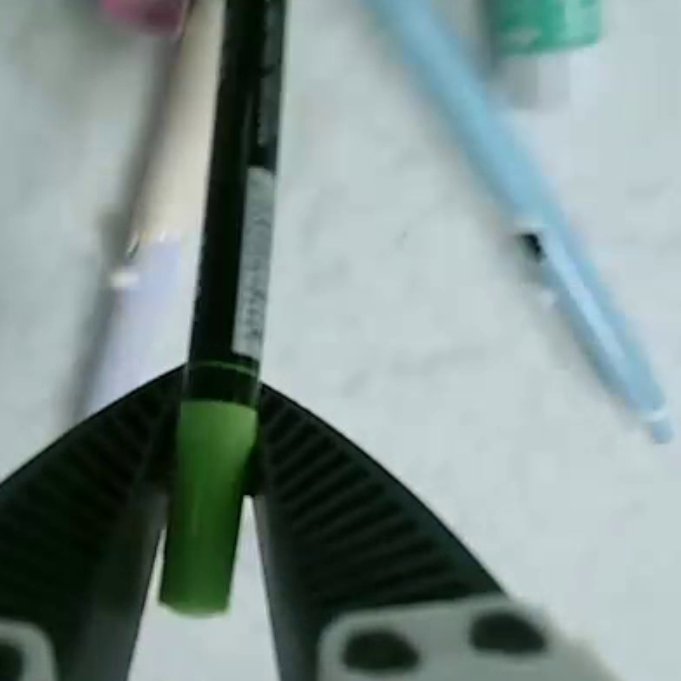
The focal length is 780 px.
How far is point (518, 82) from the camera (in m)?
0.169
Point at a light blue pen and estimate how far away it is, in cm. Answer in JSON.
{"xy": [515, 190], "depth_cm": 17.6}
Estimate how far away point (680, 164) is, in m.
0.175
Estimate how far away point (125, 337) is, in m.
0.195
